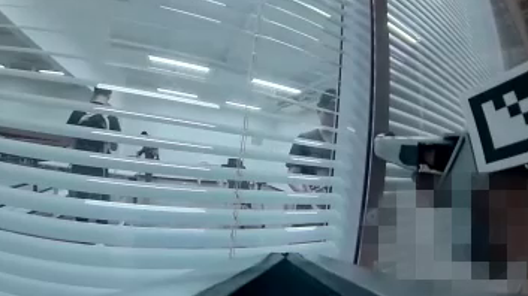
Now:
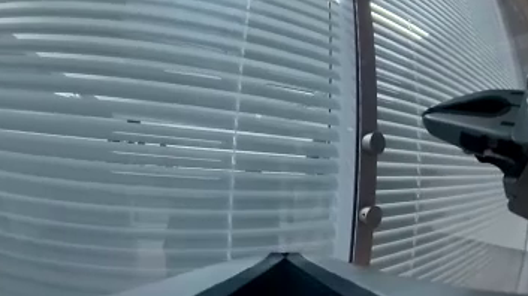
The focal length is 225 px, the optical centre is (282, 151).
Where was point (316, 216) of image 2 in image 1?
[318, 217]
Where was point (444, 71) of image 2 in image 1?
[441, 78]
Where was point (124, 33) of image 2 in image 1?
[122, 13]
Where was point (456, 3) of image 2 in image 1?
[453, 13]
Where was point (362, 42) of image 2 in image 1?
[368, 44]
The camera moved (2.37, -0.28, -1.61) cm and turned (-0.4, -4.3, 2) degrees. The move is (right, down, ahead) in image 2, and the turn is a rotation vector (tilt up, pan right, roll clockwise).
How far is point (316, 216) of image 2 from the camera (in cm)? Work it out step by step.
Same point in image 1: (318, 217)
Lens distortion: small
Corrected for the turn = (318, 217) rotated by (0.4, 4.3, -2) degrees = (338, 215)
Parallax in x = 338 - 316 = 22 px
Pixels from centre = 338 - 282 = 56 px
Depth = (focal length * move right - pixels from centre * move ahead) / parallax = (225 * 2.37 - 56 * (-1.61)) / 22 = (533.25 - (-90.16)) / 22 = 623.41 / 22 = 28.3 cm
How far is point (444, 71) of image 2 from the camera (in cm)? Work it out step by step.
Same point in image 1: (441, 78)
Lens distortion: too large to triangulate
Depth: about 41.7 cm
